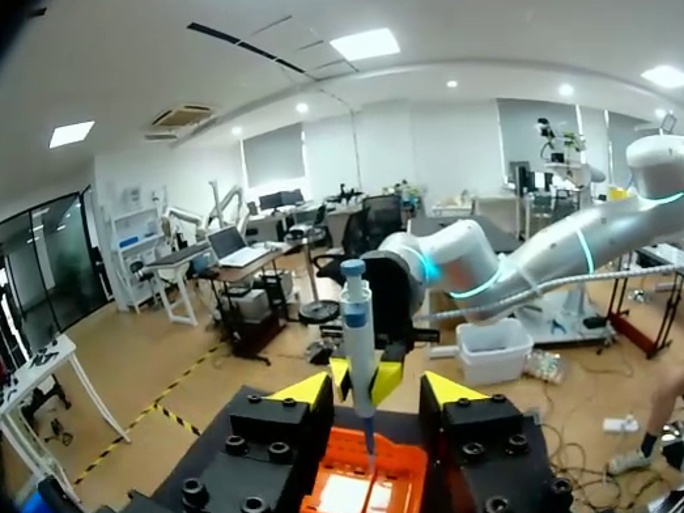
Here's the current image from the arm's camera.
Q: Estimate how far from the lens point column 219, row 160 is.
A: 544 centimeters
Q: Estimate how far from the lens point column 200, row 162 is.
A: 499 centimeters
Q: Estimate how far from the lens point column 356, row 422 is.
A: 48 centimeters
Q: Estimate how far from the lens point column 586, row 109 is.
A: 308 centimeters
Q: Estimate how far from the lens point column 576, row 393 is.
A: 102 centimeters
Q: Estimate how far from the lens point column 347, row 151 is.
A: 499 centimeters
